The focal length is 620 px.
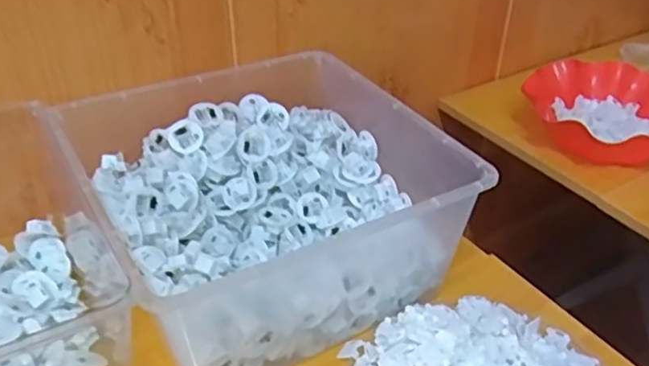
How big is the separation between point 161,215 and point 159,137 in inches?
3.59

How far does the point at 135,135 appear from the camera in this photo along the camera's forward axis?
24.14 inches

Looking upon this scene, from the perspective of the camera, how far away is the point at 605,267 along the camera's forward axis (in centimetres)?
98.8

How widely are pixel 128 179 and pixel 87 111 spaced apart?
2.78 inches

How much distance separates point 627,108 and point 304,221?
1.597 ft

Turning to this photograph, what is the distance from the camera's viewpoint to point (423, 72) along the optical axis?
2.806 ft

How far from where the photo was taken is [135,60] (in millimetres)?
612

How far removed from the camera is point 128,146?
2.006 feet

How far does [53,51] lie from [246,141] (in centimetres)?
18.2

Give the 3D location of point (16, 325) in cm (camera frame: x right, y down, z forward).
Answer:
(-24.8, 11.5, 51.7)

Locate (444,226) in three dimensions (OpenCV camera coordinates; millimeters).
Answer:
(102, 37, 521)

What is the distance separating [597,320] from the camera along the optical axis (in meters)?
0.982

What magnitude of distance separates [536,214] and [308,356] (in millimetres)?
644

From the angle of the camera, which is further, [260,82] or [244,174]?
[260,82]

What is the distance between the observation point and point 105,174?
57.2cm

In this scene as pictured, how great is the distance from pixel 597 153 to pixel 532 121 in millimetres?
121

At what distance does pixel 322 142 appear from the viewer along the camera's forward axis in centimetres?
64.2

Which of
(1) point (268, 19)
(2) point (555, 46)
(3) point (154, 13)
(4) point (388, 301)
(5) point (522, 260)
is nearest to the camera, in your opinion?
(4) point (388, 301)

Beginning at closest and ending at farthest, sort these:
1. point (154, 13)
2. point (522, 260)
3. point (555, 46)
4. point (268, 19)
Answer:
1. point (154, 13)
2. point (268, 19)
3. point (555, 46)
4. point (522, 260)

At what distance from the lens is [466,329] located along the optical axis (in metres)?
0.487

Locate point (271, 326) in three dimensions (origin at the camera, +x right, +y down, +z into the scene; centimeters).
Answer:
(-4.0, 11.0, 47.9)

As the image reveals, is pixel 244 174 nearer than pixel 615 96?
Yes

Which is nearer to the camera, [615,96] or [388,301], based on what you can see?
[388,301]
